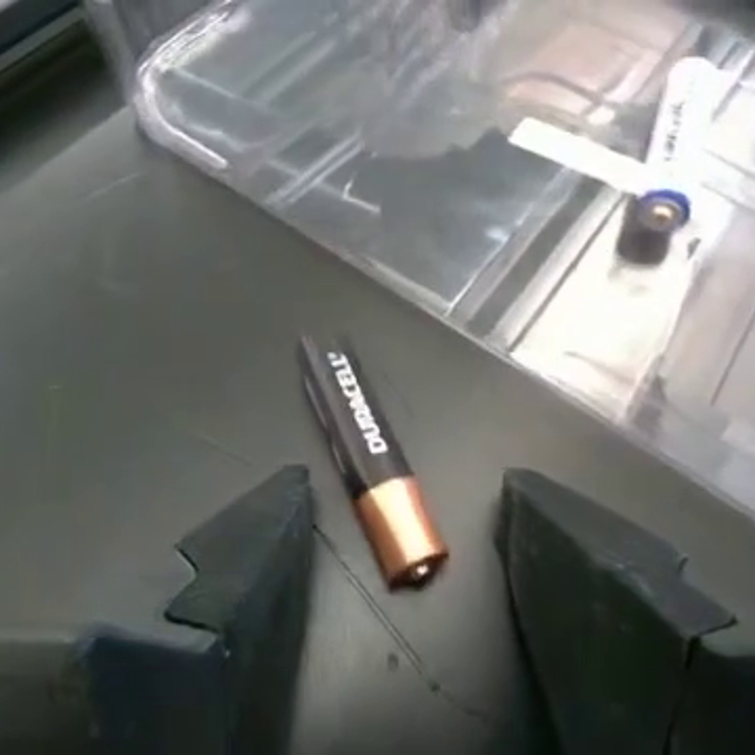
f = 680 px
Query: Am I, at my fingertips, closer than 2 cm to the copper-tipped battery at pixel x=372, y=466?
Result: yep
